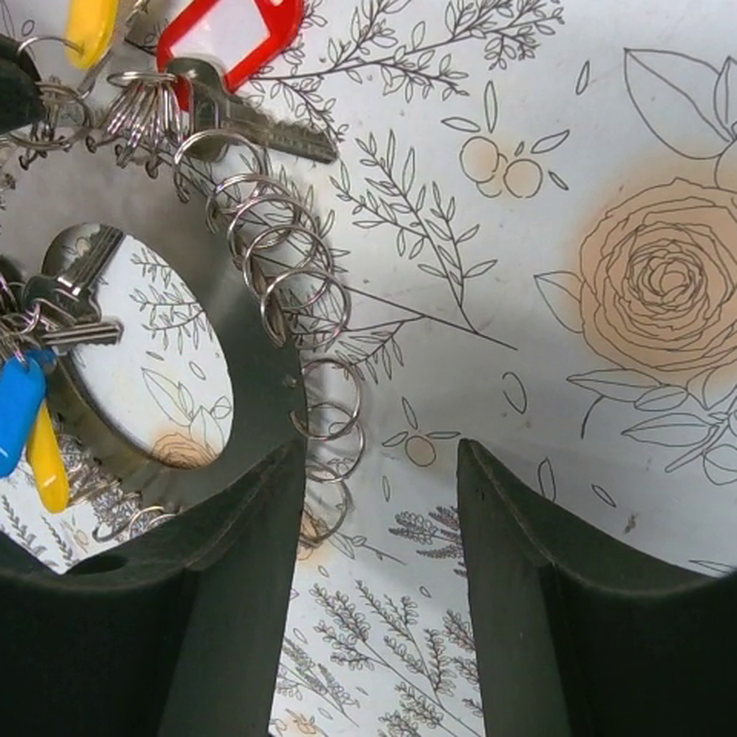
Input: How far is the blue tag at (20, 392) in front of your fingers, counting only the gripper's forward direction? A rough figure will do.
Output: Around 2 in
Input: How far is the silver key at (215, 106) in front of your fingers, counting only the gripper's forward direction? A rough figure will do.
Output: Around 3 in
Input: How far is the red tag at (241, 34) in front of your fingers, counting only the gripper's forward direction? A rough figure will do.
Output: Around 3 in
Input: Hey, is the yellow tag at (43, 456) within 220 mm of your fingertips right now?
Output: Yes
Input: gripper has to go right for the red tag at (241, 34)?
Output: No
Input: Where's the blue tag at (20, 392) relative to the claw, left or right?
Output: Left
